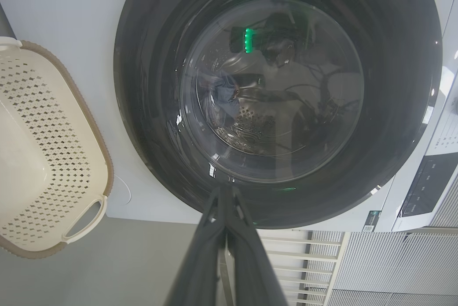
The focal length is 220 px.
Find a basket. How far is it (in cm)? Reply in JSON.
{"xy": [31, 166], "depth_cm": 41.3}
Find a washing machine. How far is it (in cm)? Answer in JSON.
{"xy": [295, 99], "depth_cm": 35.7}
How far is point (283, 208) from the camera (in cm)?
40.5
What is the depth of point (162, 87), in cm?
33.0
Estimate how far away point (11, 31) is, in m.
0.354
